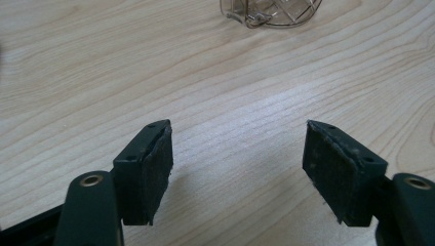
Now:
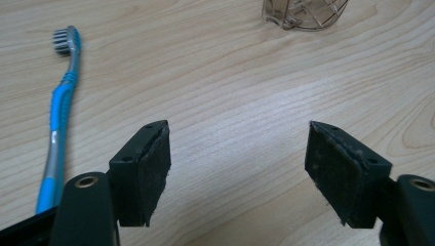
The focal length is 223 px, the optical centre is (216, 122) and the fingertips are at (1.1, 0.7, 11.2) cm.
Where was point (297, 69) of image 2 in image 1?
[265, 75]
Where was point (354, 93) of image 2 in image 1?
[336, 104]
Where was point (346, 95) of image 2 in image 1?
[325, 107]
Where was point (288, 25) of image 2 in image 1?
[255, 22]
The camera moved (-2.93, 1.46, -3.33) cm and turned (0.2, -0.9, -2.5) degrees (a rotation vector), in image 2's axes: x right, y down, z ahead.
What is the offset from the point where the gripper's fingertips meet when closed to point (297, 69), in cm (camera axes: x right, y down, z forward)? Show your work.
Match in image 1: (265, 75)
Lens distortion: small
Without the rotation = (265, 75) rotated by (-0.2, 0.9, 2.5) degrees = (271, 78)
Disparity in x = 271 - 297 = -26 px
Pixels from centre = 271 - 216 = 55 px
Depth = (focal length × move right - pixels from centre × move ahead) / disparity = (223 × (-2.93) - 55 × (-3.33)) / (-26) = (-653.39 - (-183.15)) / (-26) = -470.24 / (-26) = 18.1 cm
Right of the camera = (x - centre x) × depth / focal length = (297 - 216) × 18.1 / 223 = 6.6 cm
Down from the camera = (y - centre y) × depth / focal length = (69 - 122) × 18.1 / 223 = -4.3 cm
Offset = (right, down, depth) - fingertips = (6.6, -4.3, 18.1) - (1.1, 0.7, 11.2) = (5.5, -5.0, 6.9) cm
Between the fingers? no
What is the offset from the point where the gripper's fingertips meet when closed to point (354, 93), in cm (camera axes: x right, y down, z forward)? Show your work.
Match in image 1: (336, 104)
Lens distortion: small
Without the rotation = (336, 104) rotated by (-0.2, 0.9, 2.5) degrees = (341, 110)
Disparity in y = 110 - 93 = 17 px
Pixels from centre = 110 - 122 = -12 px
Depth = (focal length × move down - pixels from centre × move ahead) / disparity = (223 × 1.46 - (-12) × (-3.33)) / 17 = (325.58 - 39.96) / 17 = 285.62 / 17 = 16.8 cm
Right of the camera = (x - centre x) × depth / focal length = (354 - 216) × 16.8 / 223 = 10.4 cm
Down from the camera = (y - centre y) × depth / focal length = (93 - 122) × 16.8 / 223 = -2.2 cm
Offset = (right, down, depth) - fingertips = (10.4, -2.2, 16.8) - (1.1, 0.7, 11.2) = (9.3, -2.9, 5.6) cm
Between the fingers? no
